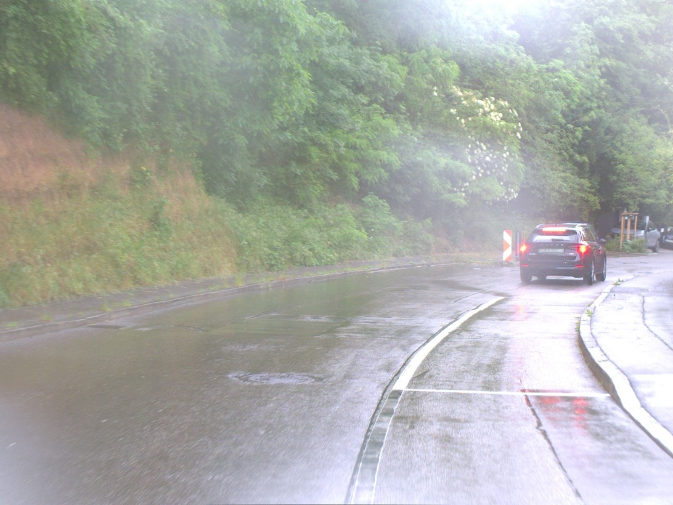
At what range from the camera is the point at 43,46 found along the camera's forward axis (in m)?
24.8

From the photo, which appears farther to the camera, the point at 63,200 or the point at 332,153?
the point at 332,153

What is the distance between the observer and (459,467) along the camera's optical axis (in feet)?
30.0

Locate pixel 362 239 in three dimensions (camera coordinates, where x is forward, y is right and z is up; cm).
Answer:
(4158, 75, 38)

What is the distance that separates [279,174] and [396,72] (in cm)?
918

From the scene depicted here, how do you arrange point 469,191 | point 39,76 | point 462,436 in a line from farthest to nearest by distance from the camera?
point 469,191 > point 39,76 > point 462,436

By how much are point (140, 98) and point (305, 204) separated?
12.6m

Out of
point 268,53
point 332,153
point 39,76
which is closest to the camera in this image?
point 39,76

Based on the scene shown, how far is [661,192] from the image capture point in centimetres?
6964

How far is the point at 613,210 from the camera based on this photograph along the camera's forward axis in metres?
73.1

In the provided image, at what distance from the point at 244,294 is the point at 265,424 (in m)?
17.7

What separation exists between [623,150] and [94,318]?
169 feet

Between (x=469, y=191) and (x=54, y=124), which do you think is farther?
(x=469, y=191)

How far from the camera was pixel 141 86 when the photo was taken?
2937 cm

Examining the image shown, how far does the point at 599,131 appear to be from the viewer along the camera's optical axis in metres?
67.8

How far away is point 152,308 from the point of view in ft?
75.8

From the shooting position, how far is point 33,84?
24748 mm

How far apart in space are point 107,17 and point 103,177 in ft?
11.1

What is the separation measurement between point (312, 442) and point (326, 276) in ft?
81.9

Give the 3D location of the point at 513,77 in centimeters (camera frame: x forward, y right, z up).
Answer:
(5729, 702, 692)

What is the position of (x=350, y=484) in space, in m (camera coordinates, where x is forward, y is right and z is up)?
(8.47, 0.08, -1.35)

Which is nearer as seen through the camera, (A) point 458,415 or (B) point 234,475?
(B) point 234,475

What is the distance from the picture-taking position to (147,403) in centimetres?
1209
